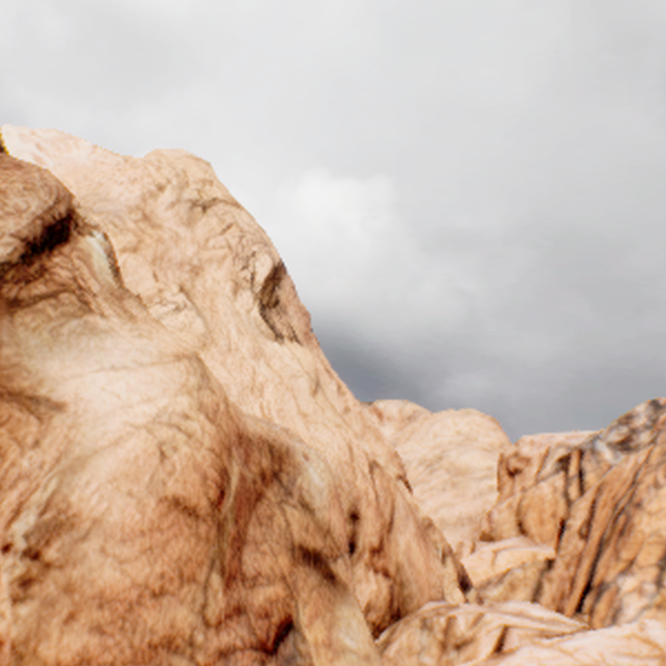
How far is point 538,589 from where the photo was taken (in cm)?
3339

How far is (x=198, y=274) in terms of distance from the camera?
2033 cm

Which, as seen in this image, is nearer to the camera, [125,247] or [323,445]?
[323,445]

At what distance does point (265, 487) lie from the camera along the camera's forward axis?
14022 mm

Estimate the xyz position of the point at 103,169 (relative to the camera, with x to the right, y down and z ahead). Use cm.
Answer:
(-767, -545, 2275)

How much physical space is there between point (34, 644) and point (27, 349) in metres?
4.52

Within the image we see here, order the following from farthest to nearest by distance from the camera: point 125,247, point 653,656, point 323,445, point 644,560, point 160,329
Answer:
point 644,560, point 125,247, point 323,445, point 160,329, point 653,656

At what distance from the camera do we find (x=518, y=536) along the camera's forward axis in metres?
44.6

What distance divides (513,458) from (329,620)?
39520 millimetres

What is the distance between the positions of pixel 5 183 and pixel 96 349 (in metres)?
3.51

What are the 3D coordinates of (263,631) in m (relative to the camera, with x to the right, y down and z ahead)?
(-1.17, 4.76, 11.78)

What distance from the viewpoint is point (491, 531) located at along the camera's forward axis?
46.6 meters

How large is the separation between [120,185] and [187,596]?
47.9 feet

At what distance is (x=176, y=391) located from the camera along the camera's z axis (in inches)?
470

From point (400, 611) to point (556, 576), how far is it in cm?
1771

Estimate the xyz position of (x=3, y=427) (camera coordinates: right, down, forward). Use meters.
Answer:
(-5.08, 1.42, 10.69)

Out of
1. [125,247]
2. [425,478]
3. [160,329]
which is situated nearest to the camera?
[160,329]

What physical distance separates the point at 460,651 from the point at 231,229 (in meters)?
13.0

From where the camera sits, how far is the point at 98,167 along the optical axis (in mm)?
22807

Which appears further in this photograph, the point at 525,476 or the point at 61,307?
the point at 525,476

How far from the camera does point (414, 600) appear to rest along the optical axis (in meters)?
18.3

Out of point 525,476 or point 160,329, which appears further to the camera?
point 525,476

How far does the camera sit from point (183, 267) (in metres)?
20.5
